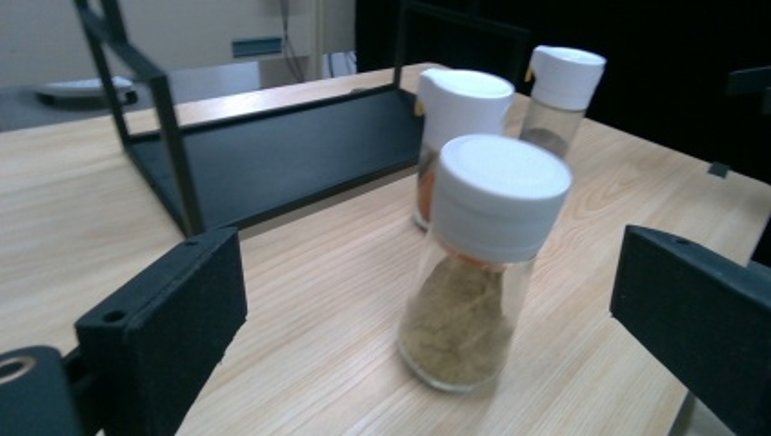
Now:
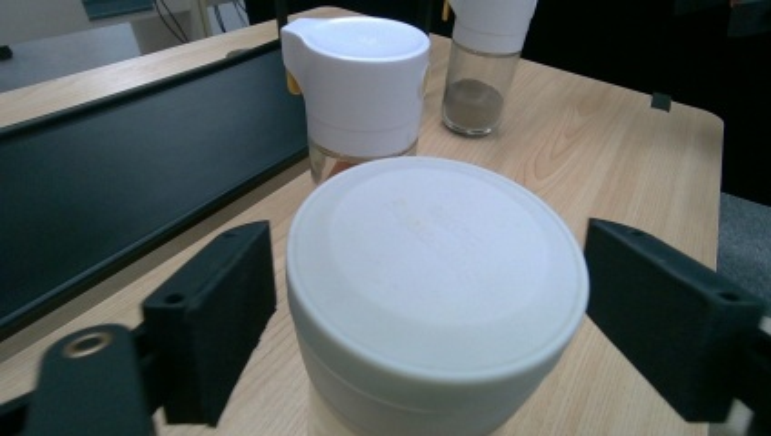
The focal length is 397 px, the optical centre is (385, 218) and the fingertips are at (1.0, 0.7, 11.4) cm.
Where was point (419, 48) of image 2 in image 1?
[506, 92]
